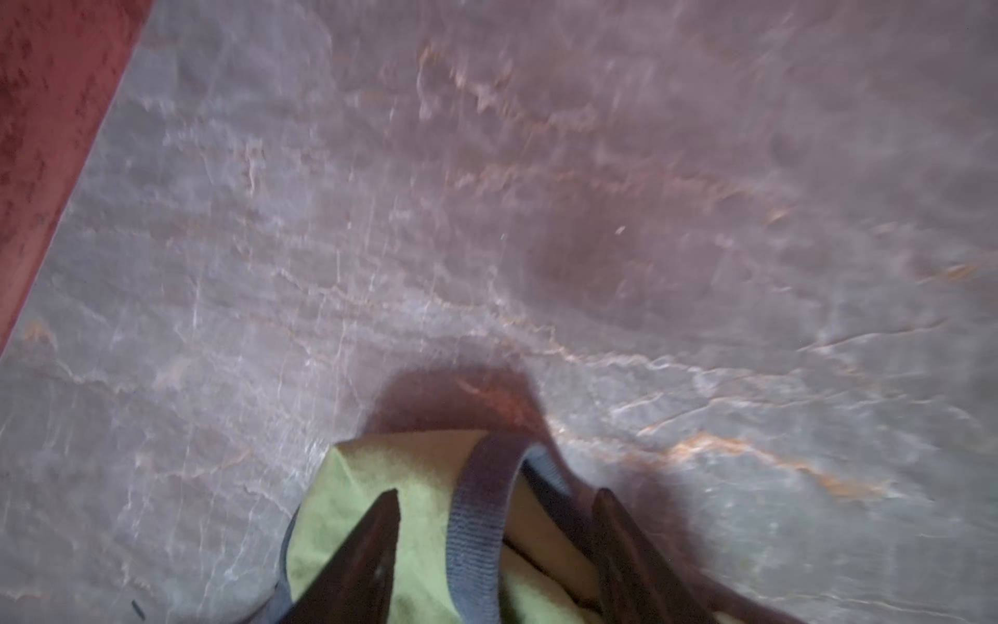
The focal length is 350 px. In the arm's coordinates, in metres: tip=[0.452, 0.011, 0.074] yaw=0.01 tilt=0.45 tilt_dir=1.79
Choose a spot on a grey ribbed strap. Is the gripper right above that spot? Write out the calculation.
Grey ribbed strap: pixel (473, 573)
Where the gripper would land: (500, 463)
Offset right in the picture: about -0.007 m
Offset up in the picture: about -0.027 m
Picture right, in the arm's axes = (cos(yaw), sin(yaw)) = (cos(0.01), sin(0.01)) = (1.000, 0.010)
Picture up, in the arm's axes = (-sin(yaw), cos(yaw)) = (-0.010, 1.000)
Move = offset right * picture right + offset up * picture up = -0.007 * (1.000, 0.010) + (-0.027) * (-0.010, 1.000) = (-0.007, -0.027) m
New position = tip + move = (0.452, 0.011) + (-0.007, -0.027) = (0.445, -0.016) m
Length of the move = sqrt((-0.007)^2 + (-0.027)^2) = 0.028 m
Lined up (within 0.02 m)? 0.028 >= 0.02, so no
